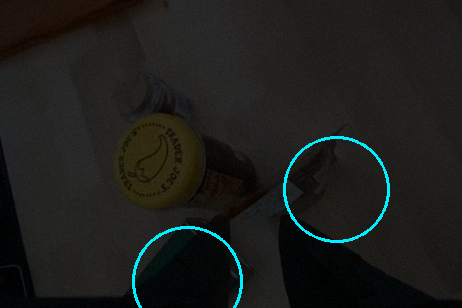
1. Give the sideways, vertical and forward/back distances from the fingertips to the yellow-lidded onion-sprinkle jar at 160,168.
left by 4.1 centimeters, up by 0.1 centimeters, forward by 5.6 centimeters
